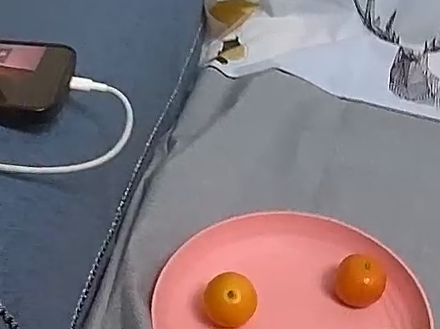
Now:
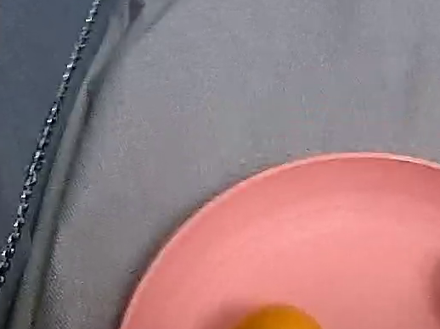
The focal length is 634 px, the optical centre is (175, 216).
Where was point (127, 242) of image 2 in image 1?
[163, 246]
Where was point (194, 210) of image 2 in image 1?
[197, 237]
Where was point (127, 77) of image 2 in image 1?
[166, 175]
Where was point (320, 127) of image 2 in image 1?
[268, 207]
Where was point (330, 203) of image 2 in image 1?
[268, 238]
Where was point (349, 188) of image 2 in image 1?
[279, 231]
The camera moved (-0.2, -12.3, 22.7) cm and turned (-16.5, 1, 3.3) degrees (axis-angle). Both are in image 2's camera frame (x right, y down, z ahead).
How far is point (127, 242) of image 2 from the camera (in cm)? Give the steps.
Same point in image 1: (163, 246)
Lens distortion: small
With the camera's turn undone = (163, 246) rotated by (16.5, -1, -3.3) degrees = (148, 61)
Parallax in y = 61 - 242 = -181 px
Pixels from centre = 61 - 216 = -155 px
Depth = (focal length * move down - pixels from centre * move ahead) / parallax = (634 * (-12.3) - (-155) * 22.7) / (-181) = (-7798.2 - (-3518.5)) / (-181) = -4279.7 / (-181) = 23.6 cm
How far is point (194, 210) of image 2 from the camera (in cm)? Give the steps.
Same point in image 1: (197, 237)
Lens distortion: small
With the camera's turn undone = (197, 237) rotated by (16.5, -1, -3.3) degrees = (182, 50)
Parallax in y = 50 - 210 = -160 px
Pixels from centre = 50 - 216 = -166 px
Depth = (focal length * move down - pixels from centre * move ahead) / parallax = (634 * (-12.3) - (-166) * 22.7) / (-160) = (-7798.2 - (-3768.2)) / (-160) = -4030 / (-160) = 25.2 cm
